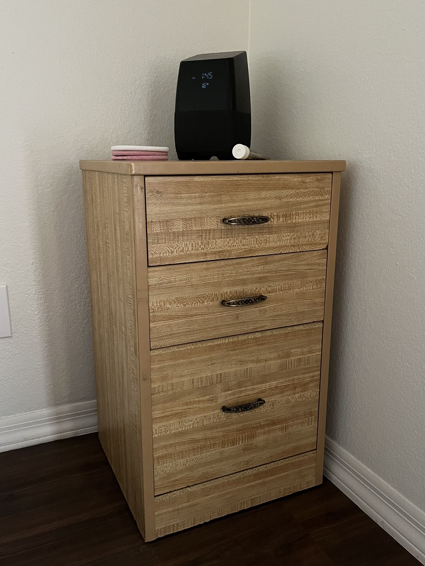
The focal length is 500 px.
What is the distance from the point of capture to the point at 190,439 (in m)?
1.04

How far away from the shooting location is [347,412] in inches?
47.9

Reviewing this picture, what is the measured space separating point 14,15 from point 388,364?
117 centimetres

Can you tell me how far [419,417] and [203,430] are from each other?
440 mm

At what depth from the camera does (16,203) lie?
1.26m

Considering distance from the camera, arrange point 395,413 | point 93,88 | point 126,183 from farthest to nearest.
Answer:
point 93,88, point 395,413, point 126,183

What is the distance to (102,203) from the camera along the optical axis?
1072 millimetres

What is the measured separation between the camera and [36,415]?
4.58 feet

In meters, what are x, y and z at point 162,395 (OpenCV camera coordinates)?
(-0.10, 0.22, 0.98)

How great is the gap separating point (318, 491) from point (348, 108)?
0.90 m

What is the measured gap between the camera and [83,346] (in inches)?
56.2

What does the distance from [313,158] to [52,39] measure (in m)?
0.70

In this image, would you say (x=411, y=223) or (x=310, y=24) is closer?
(x=411, y=223)

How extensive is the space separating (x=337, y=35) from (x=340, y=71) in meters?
0.08

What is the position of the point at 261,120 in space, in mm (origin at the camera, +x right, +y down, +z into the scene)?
(143, -472, 1445)

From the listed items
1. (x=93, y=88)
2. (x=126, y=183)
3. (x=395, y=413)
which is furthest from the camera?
(x=93, y=88)

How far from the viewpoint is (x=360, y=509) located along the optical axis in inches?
45.5

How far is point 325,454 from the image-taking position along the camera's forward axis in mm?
1285

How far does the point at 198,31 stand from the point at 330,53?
1.40 feet

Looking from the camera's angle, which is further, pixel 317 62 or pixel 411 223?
pixel 317 62

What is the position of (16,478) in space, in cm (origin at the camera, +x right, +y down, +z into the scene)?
(-49, 49, 125)

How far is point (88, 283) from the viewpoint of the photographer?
1.40 meters
